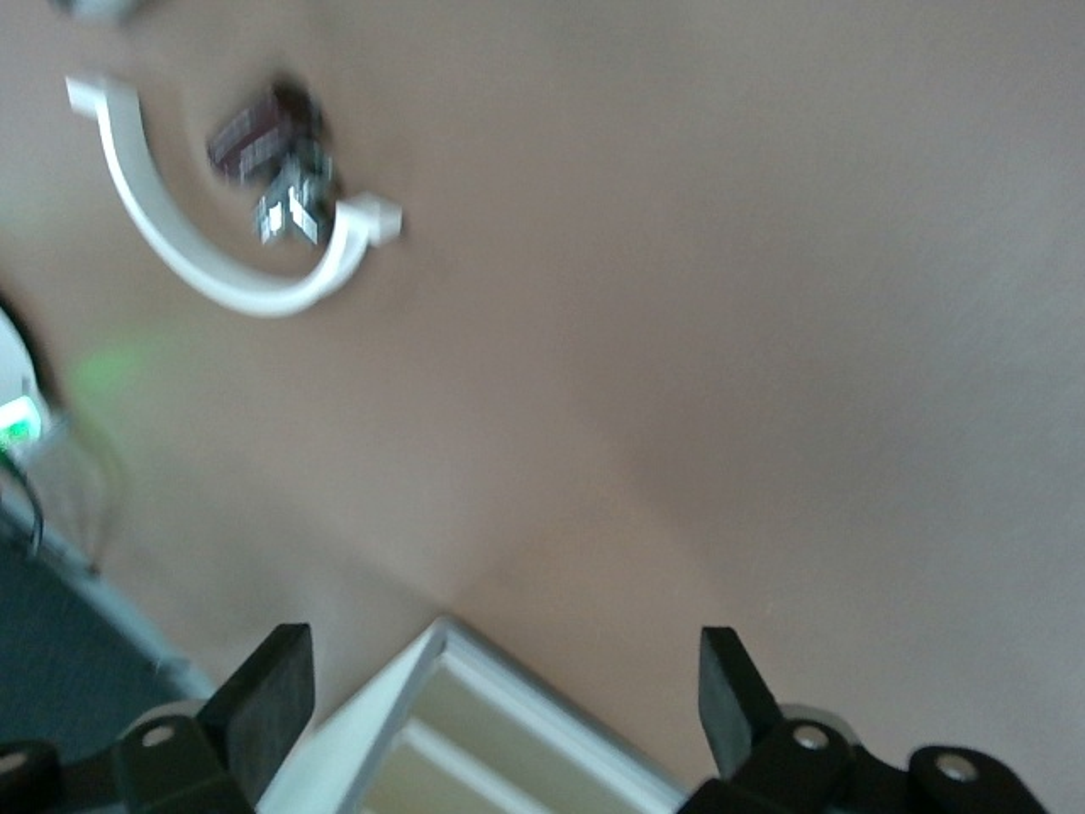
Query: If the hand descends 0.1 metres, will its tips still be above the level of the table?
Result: Yes
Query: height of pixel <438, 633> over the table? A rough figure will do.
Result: About 0.02 metres
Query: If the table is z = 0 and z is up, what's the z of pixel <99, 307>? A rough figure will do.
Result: About 0.00 metres
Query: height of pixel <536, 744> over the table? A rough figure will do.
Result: About 0.03 metres
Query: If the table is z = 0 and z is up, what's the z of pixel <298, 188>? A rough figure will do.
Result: About 0.02 metres
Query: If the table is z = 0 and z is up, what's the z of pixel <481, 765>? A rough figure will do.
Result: About 0.08 metres
